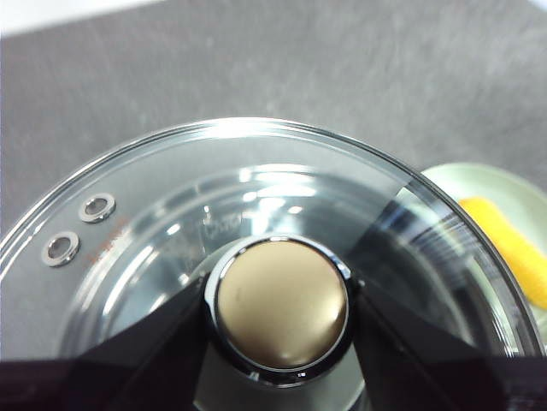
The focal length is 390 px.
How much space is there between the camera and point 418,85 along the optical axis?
0.541 m

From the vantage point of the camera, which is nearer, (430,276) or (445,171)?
(430,276)

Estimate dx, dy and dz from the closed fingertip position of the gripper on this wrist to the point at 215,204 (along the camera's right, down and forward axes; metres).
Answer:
(-0.032, -0.028, 0.062)

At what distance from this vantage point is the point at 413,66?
56.4cm

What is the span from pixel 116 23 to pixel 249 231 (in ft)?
1.693

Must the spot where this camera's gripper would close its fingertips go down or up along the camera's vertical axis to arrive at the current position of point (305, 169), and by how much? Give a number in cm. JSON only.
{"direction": "up", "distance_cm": 4.6}

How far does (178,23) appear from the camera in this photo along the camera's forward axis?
578 mm

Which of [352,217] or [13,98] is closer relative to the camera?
[352,217]

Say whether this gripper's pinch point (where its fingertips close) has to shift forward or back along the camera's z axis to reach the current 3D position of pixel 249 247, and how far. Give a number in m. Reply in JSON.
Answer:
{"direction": "back", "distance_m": 0.021}

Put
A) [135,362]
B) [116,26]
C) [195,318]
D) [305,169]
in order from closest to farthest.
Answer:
1. [135,362]
2. [195,318]
3. [305,169]
4. [116,26]

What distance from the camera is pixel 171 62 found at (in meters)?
0.529

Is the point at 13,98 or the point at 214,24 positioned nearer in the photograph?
the point at 13,98

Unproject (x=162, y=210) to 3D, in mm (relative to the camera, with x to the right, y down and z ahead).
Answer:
(-57, 2, 189)

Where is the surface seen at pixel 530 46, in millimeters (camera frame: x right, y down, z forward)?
(397, -252, 616)

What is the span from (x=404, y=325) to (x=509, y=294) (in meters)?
0.097

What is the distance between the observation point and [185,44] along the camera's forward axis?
55.3 centimetres

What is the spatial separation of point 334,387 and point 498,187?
410mm

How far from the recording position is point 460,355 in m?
0.079

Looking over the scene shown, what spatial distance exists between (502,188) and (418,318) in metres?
0.419

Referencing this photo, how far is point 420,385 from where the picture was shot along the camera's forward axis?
0.077m

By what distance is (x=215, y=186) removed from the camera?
19.6cm

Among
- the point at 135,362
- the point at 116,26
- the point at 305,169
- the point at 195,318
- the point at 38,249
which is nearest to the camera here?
the point at 135,362

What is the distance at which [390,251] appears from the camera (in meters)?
0.185

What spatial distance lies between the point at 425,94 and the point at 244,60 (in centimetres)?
25.3

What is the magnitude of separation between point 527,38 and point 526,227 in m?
0.381

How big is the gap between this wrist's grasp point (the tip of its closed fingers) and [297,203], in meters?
0.072

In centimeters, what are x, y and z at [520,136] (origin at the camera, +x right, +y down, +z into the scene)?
(31.0, -9.0, 50.4)
